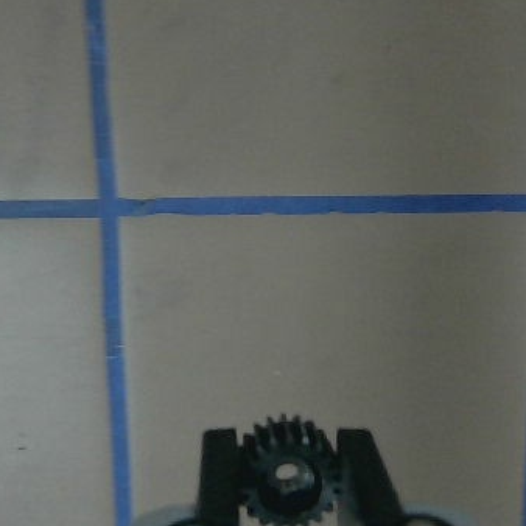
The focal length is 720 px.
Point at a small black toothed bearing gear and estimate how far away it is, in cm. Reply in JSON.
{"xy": [290, 483], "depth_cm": 14.2}
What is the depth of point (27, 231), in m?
0.396
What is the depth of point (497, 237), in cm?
39.6
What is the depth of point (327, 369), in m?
0.409
